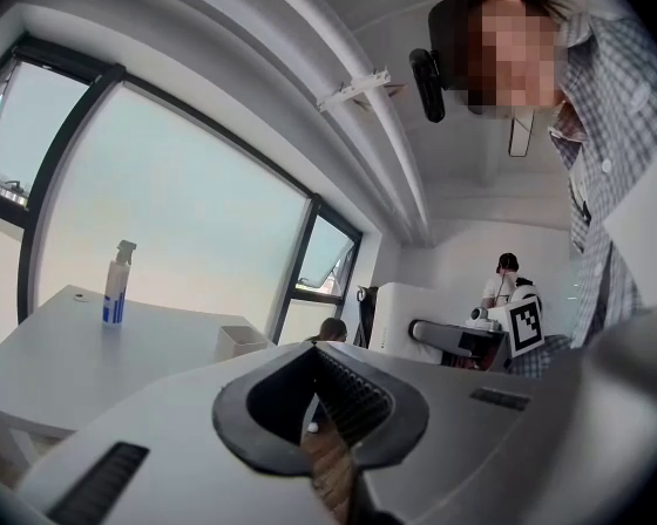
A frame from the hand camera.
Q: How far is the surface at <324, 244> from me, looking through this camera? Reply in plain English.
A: Roughly 6.5 feet.
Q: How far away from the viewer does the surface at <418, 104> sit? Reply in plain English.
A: Looks like 4.9 feet.
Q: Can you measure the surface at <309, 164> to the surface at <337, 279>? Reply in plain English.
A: Approximately 4.8 feet.
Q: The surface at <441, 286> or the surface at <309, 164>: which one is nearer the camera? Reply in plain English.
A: The surface at <309, 164> is in front.
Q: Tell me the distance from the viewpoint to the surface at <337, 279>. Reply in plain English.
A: The surface at <337, 279> sits about 7.3 feet away.
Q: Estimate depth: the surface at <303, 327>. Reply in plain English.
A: That's 5.8 feet.
